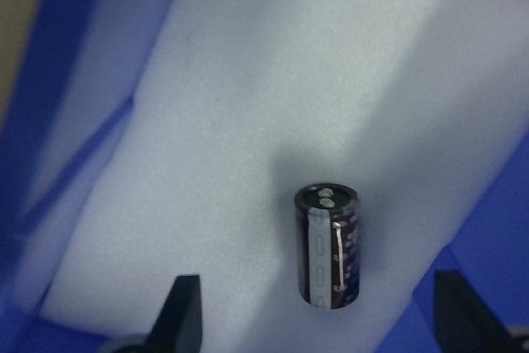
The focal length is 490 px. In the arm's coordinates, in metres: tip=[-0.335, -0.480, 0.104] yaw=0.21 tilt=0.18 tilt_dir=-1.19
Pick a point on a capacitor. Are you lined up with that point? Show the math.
Capacitor: pixel (326, 206)
Where the gripper would land: (297, 178)
Error right in the image: about 0.013 m
Error up in the image: about -0.006 m
Image right, in the arm's axes = (cos(yaw), sin(yaw)) = (cos(0.21), sin(0.21)) = (0.978, 0.208)
Image up, in the arm's axes = (-sin(yaw), cos(yaw)) = (-0.208, 0.978)
Move = error right * image right + error up * image up = 0.013 * (0.978, 0.208) + (-0.006) * (-0.208, 0.978) = (0.014, -0.003) m
Goal = tip + move = (-0.335, -0.480) + (0.014, -0.003) = (-0.321, -0.483) m
Distance to move = sqrt(0.014^2 + (-0.003)^2) = 0.014 m
Lined up (within 0.02 m)? 0.014 < 0.02, so yes
